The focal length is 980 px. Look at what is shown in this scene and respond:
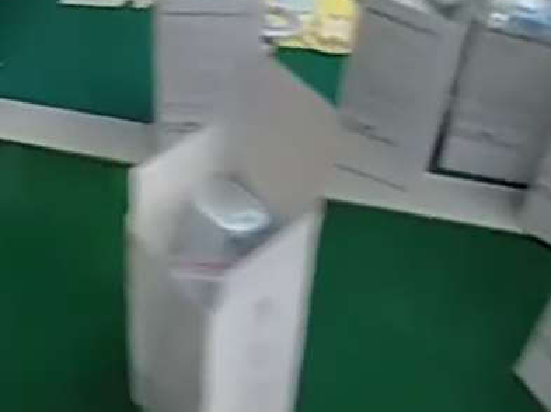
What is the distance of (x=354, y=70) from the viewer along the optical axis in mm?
687

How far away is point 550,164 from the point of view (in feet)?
2.23

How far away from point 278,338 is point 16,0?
506mm

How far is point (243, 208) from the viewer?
0.52m

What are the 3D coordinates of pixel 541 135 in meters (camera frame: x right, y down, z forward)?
(0.184, -0.049, 0.683)

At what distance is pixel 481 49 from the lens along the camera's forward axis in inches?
26.31

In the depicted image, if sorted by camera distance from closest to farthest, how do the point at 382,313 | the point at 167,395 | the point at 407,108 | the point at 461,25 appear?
the point at 167,395 < the point at 461,25 < the point at 407,108 < the point at 382,313

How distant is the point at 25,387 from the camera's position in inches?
31.72

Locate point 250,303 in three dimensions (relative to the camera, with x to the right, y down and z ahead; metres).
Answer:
(-0.013, 0.049, 0.491)

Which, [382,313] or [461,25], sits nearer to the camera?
[461,25]

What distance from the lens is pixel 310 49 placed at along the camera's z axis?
862 mm

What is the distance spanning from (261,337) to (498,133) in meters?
0.28

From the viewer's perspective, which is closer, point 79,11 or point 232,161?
point 232,161

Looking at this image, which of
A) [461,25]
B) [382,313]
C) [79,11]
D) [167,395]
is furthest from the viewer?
[79,11]

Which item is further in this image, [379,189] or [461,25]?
[379,189]

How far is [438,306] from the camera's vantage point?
0.77 m

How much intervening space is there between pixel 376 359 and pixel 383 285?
59 mm

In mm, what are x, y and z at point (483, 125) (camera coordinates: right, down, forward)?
(150, -58, 712)

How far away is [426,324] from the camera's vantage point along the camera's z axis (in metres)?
0.77

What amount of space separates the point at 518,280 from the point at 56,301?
1.232 feet

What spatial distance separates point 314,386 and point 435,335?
107mm

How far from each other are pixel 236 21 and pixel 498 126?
8.06 inches

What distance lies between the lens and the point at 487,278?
0.75 meters
